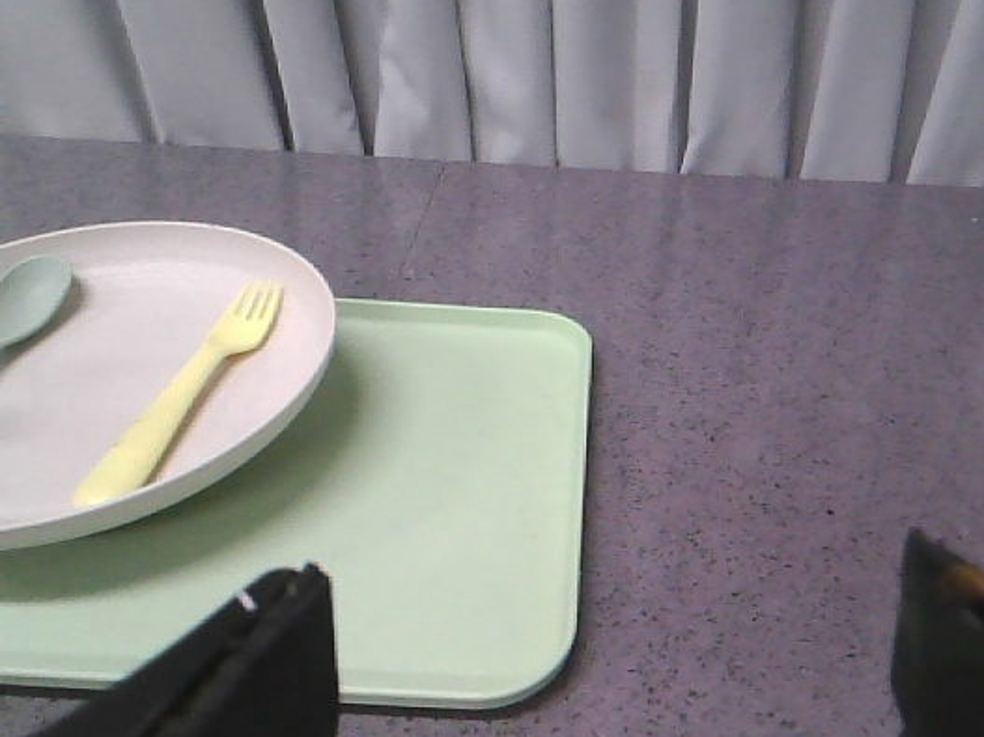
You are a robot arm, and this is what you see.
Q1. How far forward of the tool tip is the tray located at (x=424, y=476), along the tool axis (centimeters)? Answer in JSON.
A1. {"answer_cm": 28.0}

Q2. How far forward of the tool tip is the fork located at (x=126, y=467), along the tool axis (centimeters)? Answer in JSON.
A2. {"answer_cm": 27.4}

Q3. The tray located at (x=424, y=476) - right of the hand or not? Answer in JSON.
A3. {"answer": false}

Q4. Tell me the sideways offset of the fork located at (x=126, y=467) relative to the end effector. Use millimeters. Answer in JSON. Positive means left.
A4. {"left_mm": 213}

